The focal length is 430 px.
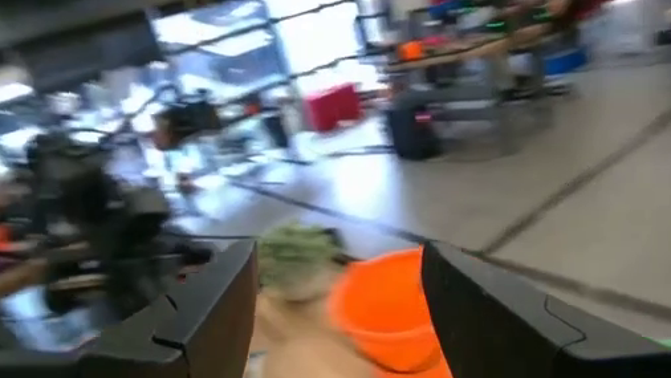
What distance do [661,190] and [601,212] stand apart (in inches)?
13.79

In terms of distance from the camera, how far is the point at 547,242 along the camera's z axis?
2.24 meters

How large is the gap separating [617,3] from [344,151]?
346.6 centimetres

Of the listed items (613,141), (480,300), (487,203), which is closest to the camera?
(480,300)

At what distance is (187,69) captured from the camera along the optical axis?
474.0 cm

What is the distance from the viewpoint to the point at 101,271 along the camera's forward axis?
1.394ft

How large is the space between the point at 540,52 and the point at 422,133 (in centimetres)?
112.6

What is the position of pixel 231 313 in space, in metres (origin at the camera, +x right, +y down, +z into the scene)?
(-0.019, 0.022, 0.077)

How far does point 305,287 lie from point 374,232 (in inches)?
86.62

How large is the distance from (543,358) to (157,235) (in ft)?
1.55

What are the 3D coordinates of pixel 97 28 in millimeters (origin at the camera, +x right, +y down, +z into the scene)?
(-2445, -1649, 4277)

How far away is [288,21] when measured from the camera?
16.924ft

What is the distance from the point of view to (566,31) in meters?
5.05

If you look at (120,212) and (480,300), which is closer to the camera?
(480,300)

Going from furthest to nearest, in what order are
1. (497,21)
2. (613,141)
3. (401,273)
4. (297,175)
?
(297,175)
(497,21)
(613,141)
(401,273)

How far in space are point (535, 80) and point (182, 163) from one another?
3486 millimetres

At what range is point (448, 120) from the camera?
3.99 m

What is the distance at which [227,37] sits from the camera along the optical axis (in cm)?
488.6

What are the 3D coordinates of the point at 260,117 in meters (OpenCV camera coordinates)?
(-0.889, -0.844, 5.058)

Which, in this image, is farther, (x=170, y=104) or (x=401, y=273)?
(x=170, y=104)

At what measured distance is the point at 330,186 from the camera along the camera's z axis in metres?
4.08

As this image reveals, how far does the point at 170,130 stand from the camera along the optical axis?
13.592 ft

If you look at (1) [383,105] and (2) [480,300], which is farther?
(1) [383,105]
